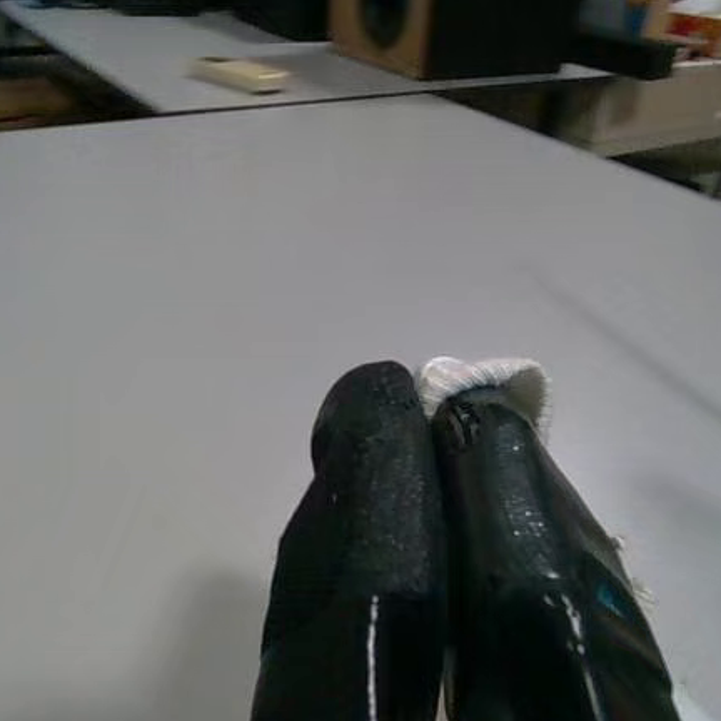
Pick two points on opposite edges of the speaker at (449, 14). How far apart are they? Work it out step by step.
Actual size ≈ 32.4 cm
Edge pixels: (329, 14), (576, 14)
Size in pixels = 576 - 329 = 247 px
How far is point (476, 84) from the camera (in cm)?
82.5
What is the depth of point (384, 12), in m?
0.838
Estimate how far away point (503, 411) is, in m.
0.079
